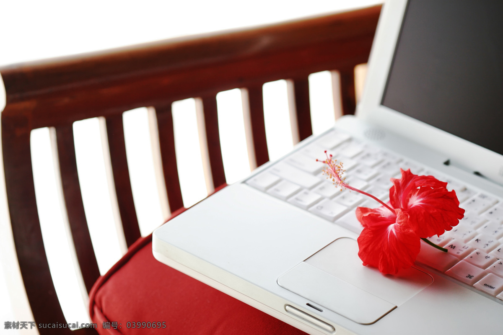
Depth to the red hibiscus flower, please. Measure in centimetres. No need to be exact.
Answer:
approximately 44 cm
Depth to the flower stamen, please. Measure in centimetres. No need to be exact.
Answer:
approximately 46 cm
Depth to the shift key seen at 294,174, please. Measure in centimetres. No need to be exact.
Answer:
approximately 54 cm
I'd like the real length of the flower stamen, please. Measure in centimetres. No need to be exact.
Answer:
approximately 6 cm
